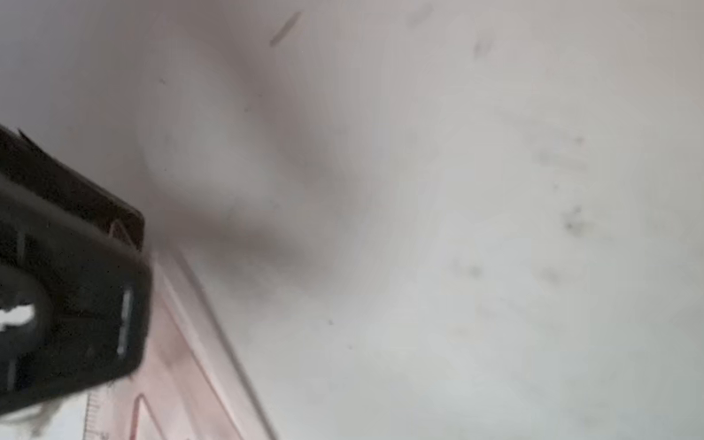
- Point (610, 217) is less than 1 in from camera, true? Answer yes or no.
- No.
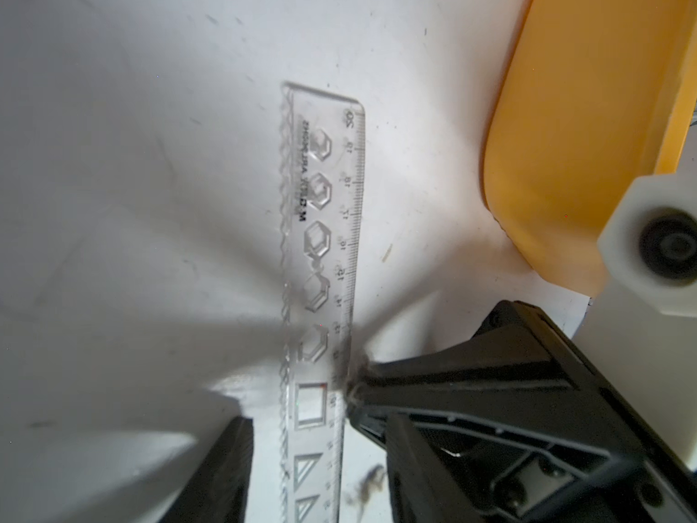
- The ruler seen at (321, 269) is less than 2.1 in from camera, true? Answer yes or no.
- No.
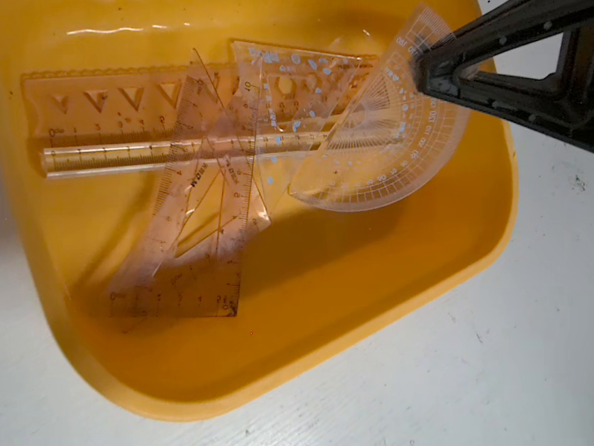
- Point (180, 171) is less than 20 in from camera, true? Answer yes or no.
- Yes.
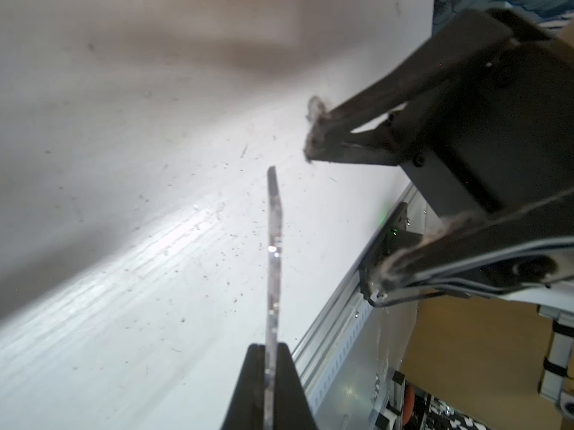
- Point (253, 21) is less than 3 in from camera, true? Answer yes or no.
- No.
